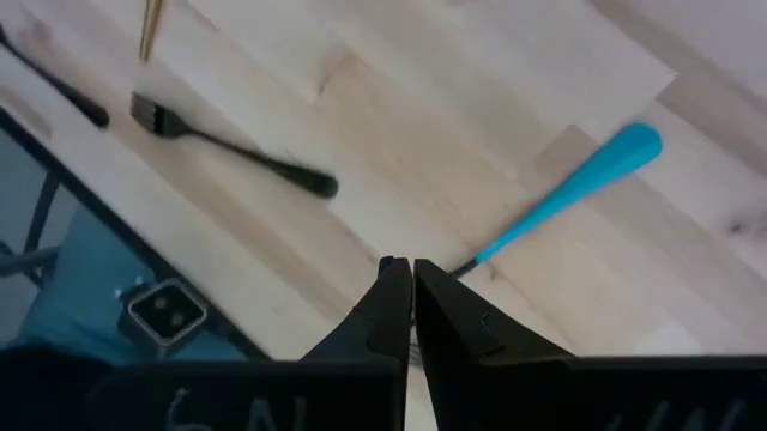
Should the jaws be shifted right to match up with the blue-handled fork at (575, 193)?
yes
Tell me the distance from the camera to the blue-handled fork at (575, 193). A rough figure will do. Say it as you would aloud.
twenty-one centimetres
